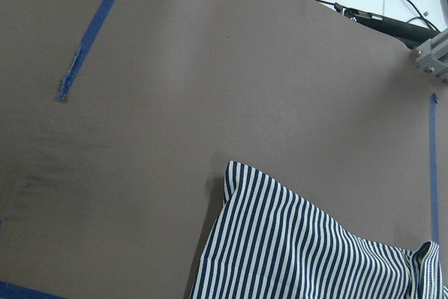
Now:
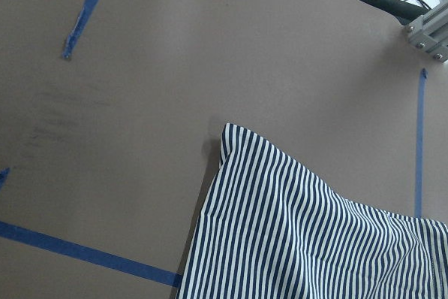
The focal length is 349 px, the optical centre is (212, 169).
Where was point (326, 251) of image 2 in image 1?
[339, 295]
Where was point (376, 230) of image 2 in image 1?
[391, 270]
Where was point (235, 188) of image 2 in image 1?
[238, 230]
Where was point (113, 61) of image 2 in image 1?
[111, 100]
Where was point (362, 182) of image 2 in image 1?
[374, 218]
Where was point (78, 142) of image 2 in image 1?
[74, 188]
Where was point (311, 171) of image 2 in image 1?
[320, 209]
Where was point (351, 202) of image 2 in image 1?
[364, 241]
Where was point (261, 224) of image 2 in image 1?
[267, 268]
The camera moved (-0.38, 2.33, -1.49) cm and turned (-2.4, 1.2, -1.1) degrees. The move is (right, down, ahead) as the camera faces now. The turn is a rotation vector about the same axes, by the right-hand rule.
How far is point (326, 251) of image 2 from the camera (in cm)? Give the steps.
Match in image 1: (339, 295)
Lens distortion: small
With the camera's turn undone = (339, 295) rotated by (2.4, -1.2, 1.1) degrees = (327, 280)
Parallax in y = 280 - 251 = 29 px
Pixels from centre = 280 - 169 = 111 px
Depth = (focal length * move down - pixels from centre * move ahead) / parallax = (349 * 2.33 - 111 * (-1.49)) / 29 = (813.17 - (-165.39)) / 29 = 978.56 / 29 = 33.7 cm
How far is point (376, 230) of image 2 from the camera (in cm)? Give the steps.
Match in image 1: (391, 270)
Lens distortion: small
With the camera's turn undone = (391, 270) rotated by (2.4, -1.2, 1.1) degrees = (378, 257)
Parallax in y = 257 - 230 = 27 px
Pixels from centre = 257 - 169 = 88 px
Depth = (focal length * move down - pixels from centre * move ahead) / parallax = (349 * 2.33 - 88 * (-1.49)) / 27 = (813.17 - (-131.12)) / 27 = 944.29 / 27 = 35.0 cm
